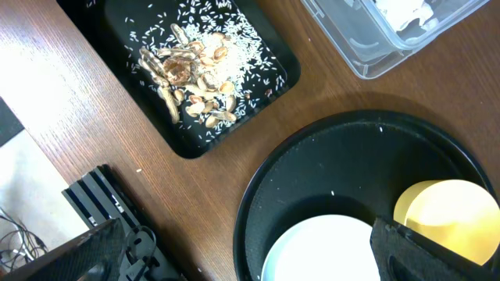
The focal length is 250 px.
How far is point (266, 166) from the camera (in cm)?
34.6
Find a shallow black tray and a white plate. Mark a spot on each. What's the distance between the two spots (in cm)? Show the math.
Shallow black tray: pixel (341, 170), depth: about 35.5 cm
White plate: pixel (320, 252), depth: about 35.8 cm
Difference in the image plane: about 12.0 cm
Depth difference = 35.8 - 35.5 = 0.3 cm
Distance = sqrt(difference in the image plane^2 + depth difference^2) = sqrt(12.0^2 + 0.3^2) = 12.0 cm
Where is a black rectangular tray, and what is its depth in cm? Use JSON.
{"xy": [106, 19], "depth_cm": 33.9}
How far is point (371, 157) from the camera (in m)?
0.354
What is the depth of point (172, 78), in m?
0.336
